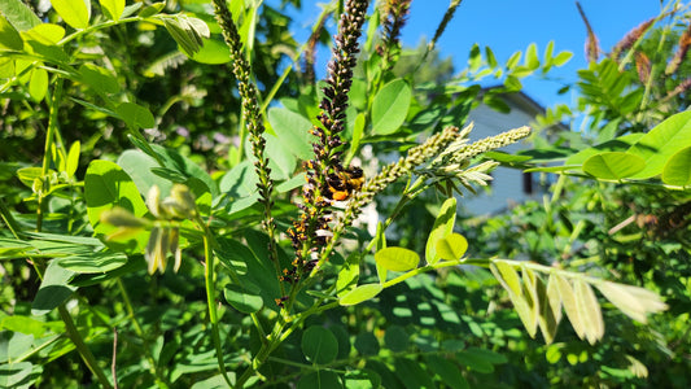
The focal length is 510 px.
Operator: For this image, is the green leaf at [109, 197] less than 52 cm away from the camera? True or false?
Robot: true
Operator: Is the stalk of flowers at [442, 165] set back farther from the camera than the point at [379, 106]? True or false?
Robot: false
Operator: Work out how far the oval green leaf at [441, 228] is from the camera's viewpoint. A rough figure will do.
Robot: 25 cm
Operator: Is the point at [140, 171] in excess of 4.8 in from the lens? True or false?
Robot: true
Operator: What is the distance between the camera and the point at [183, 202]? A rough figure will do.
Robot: 17 cm
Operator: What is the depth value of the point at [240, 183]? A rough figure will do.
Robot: 34 cm
